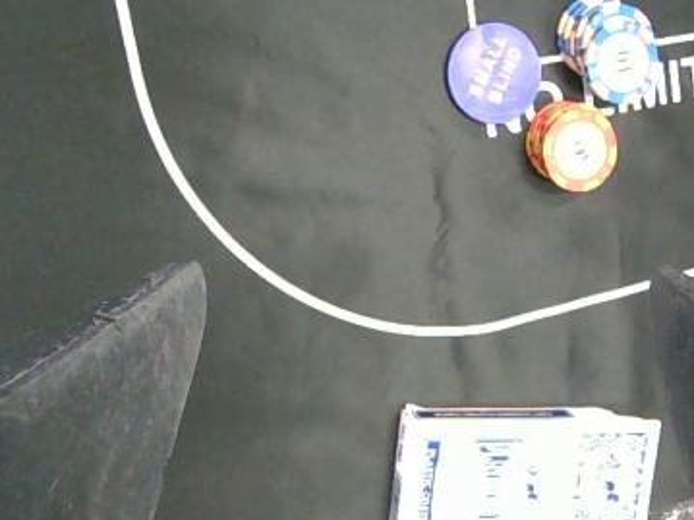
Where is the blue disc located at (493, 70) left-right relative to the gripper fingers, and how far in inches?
Approximately 1.2 in to the right.
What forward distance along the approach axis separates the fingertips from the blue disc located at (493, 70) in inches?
Around 7.7 in forward.
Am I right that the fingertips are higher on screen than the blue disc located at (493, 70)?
No.
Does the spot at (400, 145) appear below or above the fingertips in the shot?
The spot at (400, 145) appears above the fingertips in the shot.
